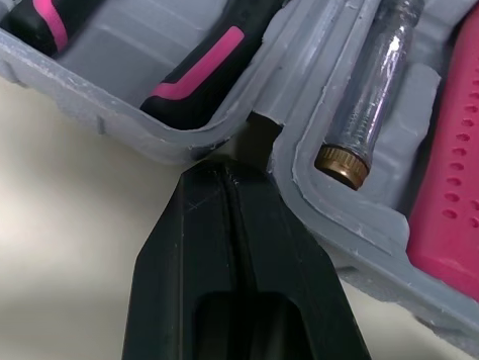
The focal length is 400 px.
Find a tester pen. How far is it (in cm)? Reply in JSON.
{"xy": [373, 97], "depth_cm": 9.5}
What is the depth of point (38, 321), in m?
0.089
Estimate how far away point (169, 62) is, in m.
0.106
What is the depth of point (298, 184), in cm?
7.7
